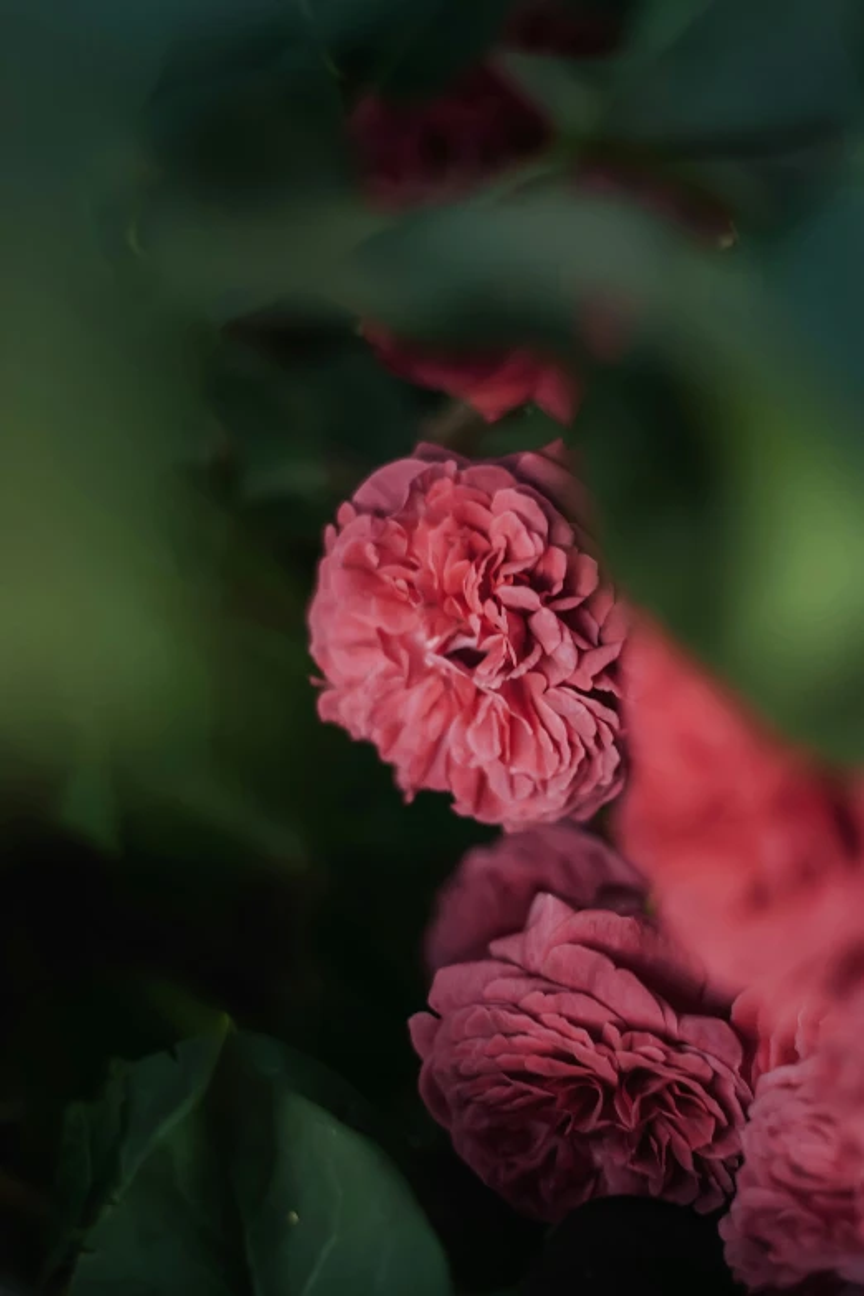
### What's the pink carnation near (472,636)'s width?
62 millimeters

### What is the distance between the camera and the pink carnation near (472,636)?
285 millimeters

